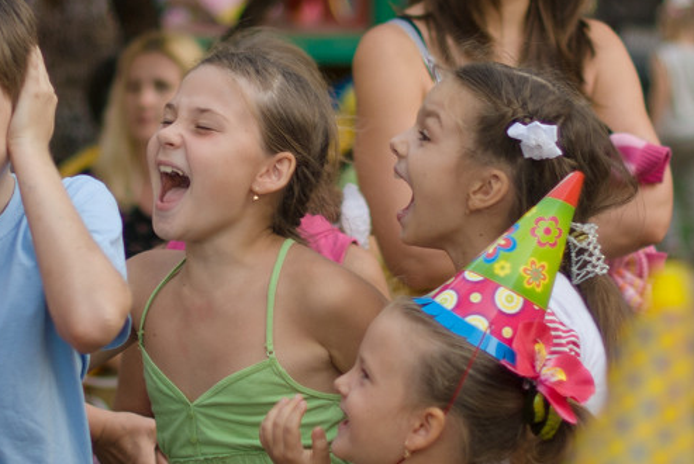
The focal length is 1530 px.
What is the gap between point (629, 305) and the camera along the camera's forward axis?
2.92 m

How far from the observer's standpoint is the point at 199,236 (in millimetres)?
2628

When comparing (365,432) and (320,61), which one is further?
(320,61)

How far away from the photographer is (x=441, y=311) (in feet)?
7.33

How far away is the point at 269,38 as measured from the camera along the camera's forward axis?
111 inches

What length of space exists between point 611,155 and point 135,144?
2.28 metres

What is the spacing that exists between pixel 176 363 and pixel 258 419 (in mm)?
198

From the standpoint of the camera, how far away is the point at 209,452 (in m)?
2.55

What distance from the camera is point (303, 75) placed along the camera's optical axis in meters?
2.76

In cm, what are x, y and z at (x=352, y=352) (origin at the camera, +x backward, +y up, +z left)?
(-260, -20, -1)

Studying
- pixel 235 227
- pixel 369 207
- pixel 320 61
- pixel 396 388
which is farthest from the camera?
pixel 320 61

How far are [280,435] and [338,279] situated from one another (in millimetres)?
486

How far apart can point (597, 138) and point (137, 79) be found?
2239mm

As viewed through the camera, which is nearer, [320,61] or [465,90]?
[465,90]

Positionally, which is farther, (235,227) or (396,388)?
(235,227)

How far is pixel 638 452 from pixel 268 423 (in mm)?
1022

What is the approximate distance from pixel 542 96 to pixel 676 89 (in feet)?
23.9

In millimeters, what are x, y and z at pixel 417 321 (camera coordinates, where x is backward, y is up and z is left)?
(-2271, -132, -104)

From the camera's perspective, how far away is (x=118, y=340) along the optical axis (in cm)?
241

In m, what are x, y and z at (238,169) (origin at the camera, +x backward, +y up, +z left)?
(-2.60, 0.11, 0.19)

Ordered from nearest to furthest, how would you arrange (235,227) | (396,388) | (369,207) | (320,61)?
1. (396,388)
2. (235,227)
3. (369,207)
4. (320,61)

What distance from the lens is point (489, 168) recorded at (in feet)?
8.66

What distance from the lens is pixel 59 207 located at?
233 cm
